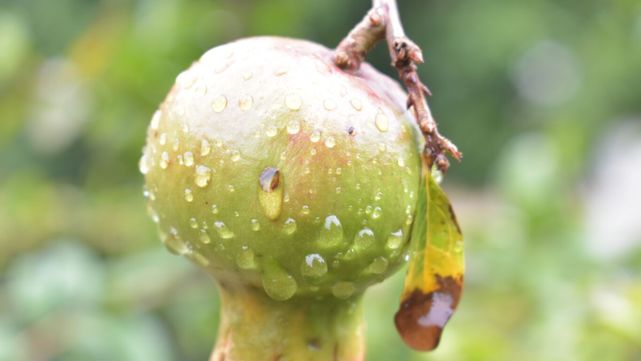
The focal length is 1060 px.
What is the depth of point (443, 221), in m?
0.218
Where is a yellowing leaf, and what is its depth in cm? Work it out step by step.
Pixel: (432, 269)
Edges: (423, 349), (428, 171)
Apparent span = √((428 − 423)² + (349 − 171)²) = 178 px
Real span ≈ 3.7 cm
Depth = focal length × real span / apparent span = 1060 × 3.7 / 178 = 22.0 cm
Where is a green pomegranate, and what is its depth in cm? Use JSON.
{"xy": [284, 218], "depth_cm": 21.8}
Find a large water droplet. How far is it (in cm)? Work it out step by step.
Pixel: (270, 192)
Edges: (270, 167), (271, 219)
Apparent span = √((271 − 270)² + (219 − 167)²) = 52 px
Real span ≈ 1.1 cm
Depth = focal length × real span / apparent span = 1060 × 1.1 / 52 = 22.4 cm
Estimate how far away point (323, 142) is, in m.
0.216
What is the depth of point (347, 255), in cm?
22.3
